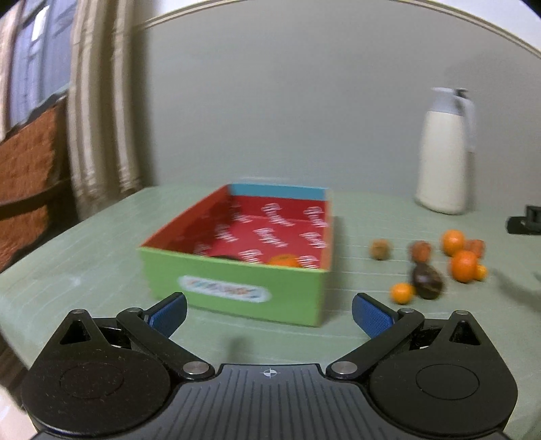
viewer distance to the surface at (462,132) (centimetres): 35.9
the surface at (184,164) distance from the surface at (202,149) (centimetres): 7.3
additional distance the surface at (91,162) beyond the surface at (417,333) (centimetres): 47.7
camera-to-surface at (171,284) distance (centimetres): 21.5
the surface at (393,130) z-depth (centimetres): 51.8
the surface at (202,149) camera depth (centimetres): 64.9
